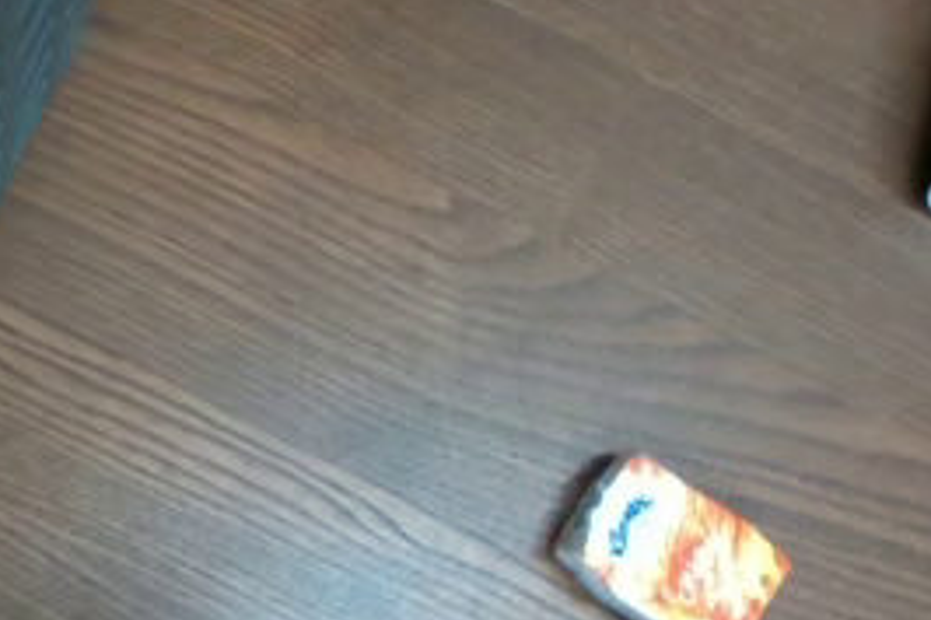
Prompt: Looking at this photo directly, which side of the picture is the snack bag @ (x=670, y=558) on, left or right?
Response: right

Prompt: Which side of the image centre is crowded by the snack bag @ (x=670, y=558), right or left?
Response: right

